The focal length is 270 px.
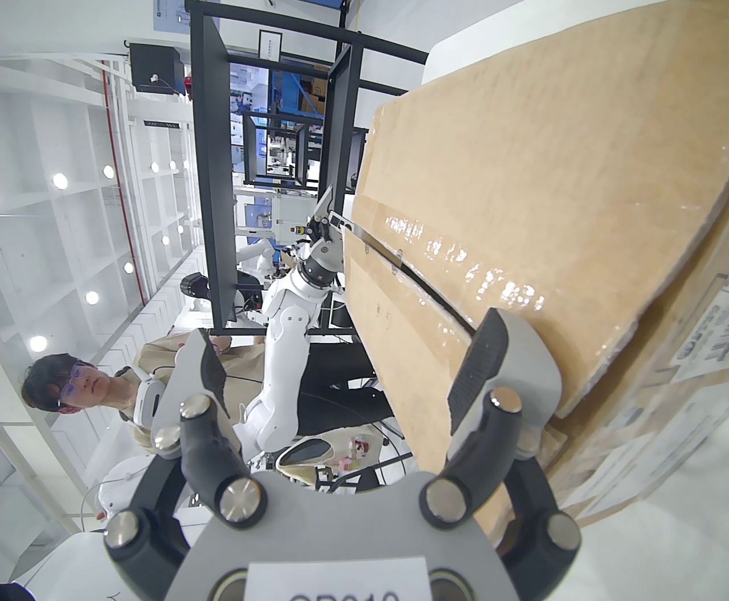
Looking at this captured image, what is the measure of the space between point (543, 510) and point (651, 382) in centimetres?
5.7

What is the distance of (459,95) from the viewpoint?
140 mm

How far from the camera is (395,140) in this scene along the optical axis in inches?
9.35

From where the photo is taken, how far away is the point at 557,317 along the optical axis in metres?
0.09

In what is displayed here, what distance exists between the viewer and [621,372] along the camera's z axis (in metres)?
0.08

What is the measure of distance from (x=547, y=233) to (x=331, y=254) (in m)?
0.38

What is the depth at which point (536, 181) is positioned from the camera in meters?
0.10

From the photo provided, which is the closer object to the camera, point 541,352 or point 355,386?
point 541,352

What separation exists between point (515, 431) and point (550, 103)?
4.41 inches

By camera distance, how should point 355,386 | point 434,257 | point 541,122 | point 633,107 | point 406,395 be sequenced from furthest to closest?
point 355,386 > point 406,395 > point 434,257 > point 541,122 > point 633,107

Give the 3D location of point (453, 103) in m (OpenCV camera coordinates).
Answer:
(0.053, -0.110, 0.145)

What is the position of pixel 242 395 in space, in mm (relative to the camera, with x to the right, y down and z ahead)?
(-377, 308, 912)

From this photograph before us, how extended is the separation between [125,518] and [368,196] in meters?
0.30

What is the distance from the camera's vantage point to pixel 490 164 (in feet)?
0.39

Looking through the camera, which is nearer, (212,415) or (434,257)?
(212,415)

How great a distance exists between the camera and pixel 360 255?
12.34 inches

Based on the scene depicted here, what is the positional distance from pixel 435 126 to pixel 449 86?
0.89 inches

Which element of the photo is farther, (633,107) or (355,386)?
(355,386)

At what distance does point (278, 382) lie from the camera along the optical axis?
1.712ft

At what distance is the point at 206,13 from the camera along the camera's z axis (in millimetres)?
479

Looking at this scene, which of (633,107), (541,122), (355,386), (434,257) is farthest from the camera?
(355,386)

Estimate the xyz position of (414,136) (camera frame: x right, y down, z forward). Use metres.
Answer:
(0.043, -0.124, 0.201)

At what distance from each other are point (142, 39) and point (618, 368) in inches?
181.84
